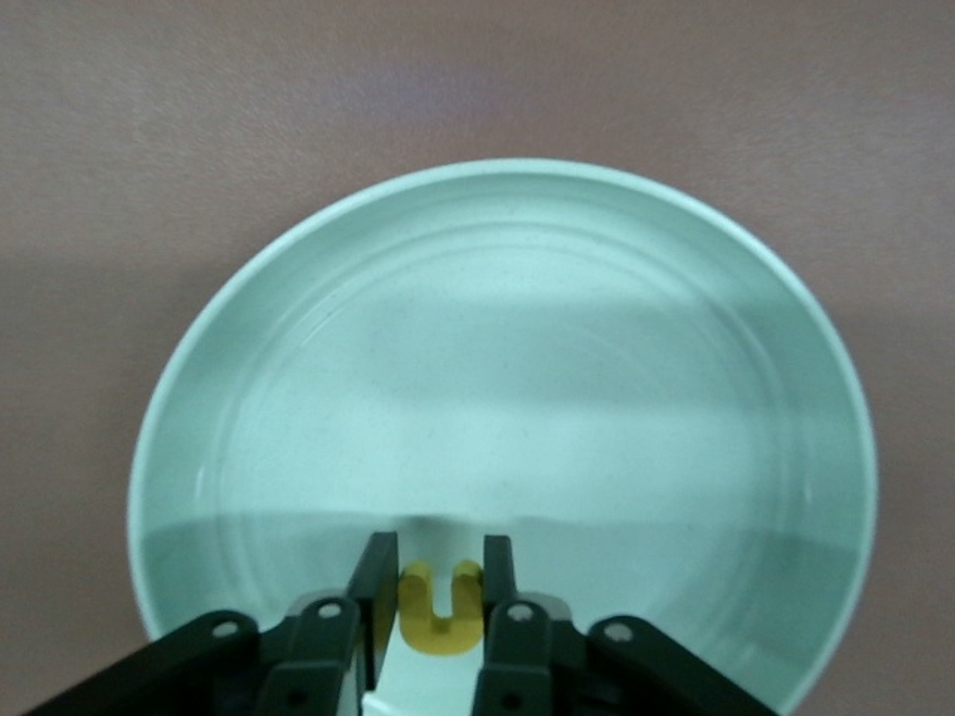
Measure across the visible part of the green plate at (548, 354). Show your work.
Actual size ~ 18.3 cm
Edges: (163, 375), (873, 460)
Apparent size = sqrt((873 - 163)**2 + (460 - 375)**2) = 715 px
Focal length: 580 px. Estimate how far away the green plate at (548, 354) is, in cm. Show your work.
Depth = focal length * actual size / apparent size = 580 * 18.3 / 715 = 14.8 cm
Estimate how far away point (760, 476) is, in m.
0.17
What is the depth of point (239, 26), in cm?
14.7
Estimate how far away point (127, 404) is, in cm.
16.5
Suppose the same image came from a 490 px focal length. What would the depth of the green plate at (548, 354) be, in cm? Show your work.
Depth = focal length * actual size / apparent size = 490 * 18.3 / 715 = 12.5 cm
